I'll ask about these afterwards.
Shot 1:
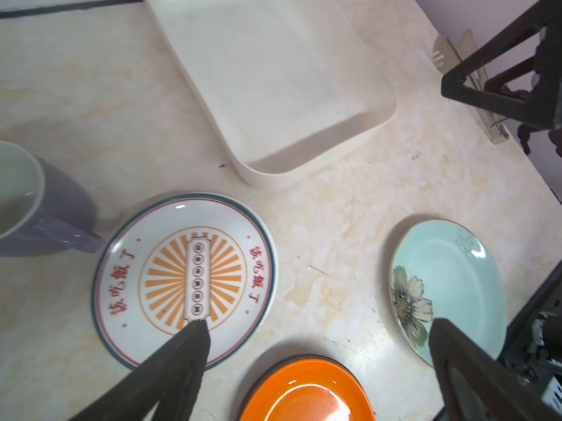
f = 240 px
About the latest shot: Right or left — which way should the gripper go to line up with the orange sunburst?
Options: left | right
left
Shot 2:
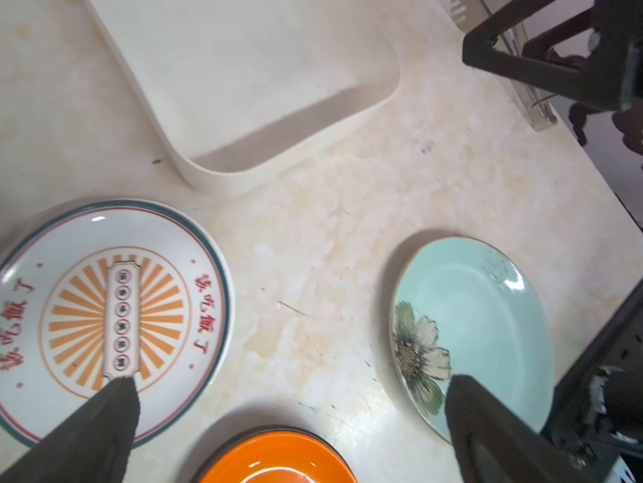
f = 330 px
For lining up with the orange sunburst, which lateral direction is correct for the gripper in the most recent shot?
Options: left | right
left
